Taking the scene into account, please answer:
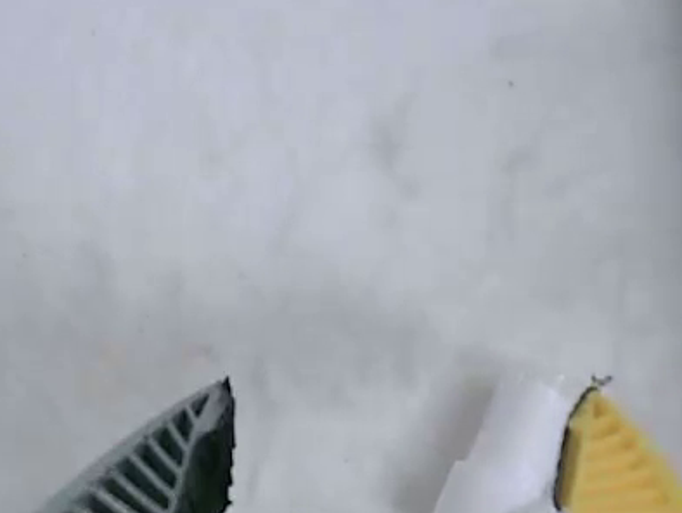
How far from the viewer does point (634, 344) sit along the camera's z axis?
0.600ft

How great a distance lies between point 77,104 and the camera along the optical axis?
0.203m

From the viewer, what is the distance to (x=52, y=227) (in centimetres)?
19.4

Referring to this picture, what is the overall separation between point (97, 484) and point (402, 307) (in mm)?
103

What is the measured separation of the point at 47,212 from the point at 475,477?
12.2 cm

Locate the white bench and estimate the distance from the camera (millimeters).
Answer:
(257, 80), 204 millimeters

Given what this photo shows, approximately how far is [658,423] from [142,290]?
0.404 ft

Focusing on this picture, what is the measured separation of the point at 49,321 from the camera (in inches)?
7.35

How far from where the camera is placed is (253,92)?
0.203 m

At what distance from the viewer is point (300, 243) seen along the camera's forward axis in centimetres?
19.1

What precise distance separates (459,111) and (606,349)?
0.222 ft

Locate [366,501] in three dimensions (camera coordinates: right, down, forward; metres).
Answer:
(0.006, 0.055, 0.174)

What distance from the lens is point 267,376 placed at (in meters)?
0.182

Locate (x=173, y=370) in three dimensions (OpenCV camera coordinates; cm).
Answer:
(-4.0, 2.7, 18.3)

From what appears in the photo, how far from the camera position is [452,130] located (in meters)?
0.199
